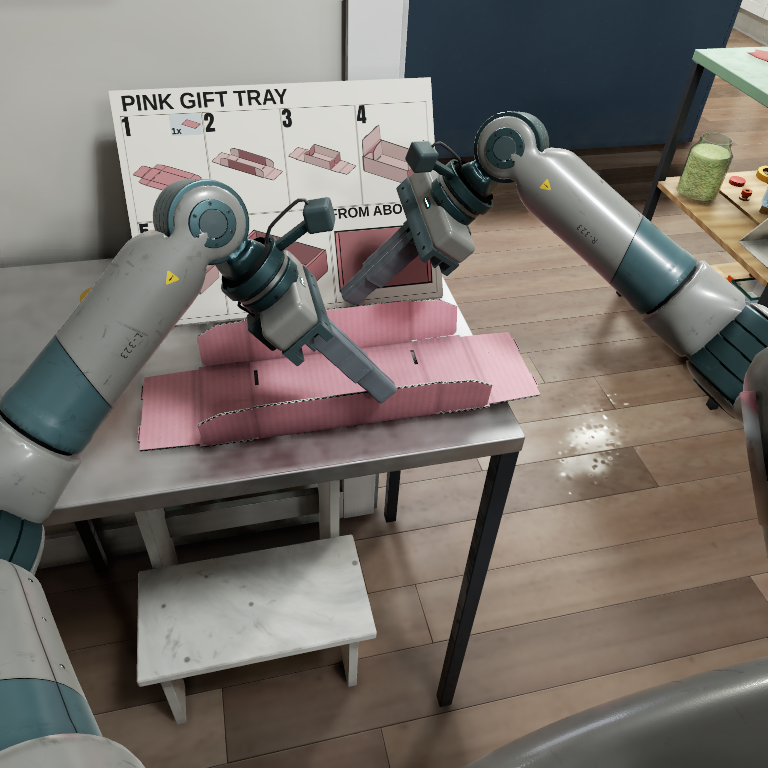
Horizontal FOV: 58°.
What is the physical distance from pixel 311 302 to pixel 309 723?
3.283 feet

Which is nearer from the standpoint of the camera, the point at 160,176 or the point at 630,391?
the point at 160,176

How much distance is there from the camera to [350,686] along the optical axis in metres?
1.388

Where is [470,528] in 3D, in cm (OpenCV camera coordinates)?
(20.8, 34.7, 167.8)

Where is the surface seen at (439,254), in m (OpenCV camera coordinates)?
(0.061, -0.143, 0.770)

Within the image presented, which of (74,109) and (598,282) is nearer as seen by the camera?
(74,109)

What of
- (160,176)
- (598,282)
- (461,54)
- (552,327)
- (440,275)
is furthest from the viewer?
(461,54)

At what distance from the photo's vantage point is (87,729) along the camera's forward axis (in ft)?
1.156

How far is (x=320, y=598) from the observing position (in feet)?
4.103

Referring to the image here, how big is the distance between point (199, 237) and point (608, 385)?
170.5cm

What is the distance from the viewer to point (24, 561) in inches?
21.66

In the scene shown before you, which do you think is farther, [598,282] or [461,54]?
[461,54]

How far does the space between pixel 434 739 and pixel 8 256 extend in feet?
3.683

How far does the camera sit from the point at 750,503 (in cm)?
177.2

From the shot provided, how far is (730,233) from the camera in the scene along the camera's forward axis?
1.904 m

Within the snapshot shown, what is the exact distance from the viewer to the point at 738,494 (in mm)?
1791

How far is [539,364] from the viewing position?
6.982 feet

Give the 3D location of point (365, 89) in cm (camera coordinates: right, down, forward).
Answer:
(-2.5, -39.6, 94.0)

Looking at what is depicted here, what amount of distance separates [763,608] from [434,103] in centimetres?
227.1

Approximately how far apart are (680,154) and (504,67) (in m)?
0.988

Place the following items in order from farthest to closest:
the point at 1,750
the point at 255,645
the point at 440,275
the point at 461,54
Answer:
the point at 461,54 → the point at 255,645 → the point at 440,275 → the point at 1,750

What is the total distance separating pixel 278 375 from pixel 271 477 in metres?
0.155

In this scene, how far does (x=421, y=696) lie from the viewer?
1.380 m
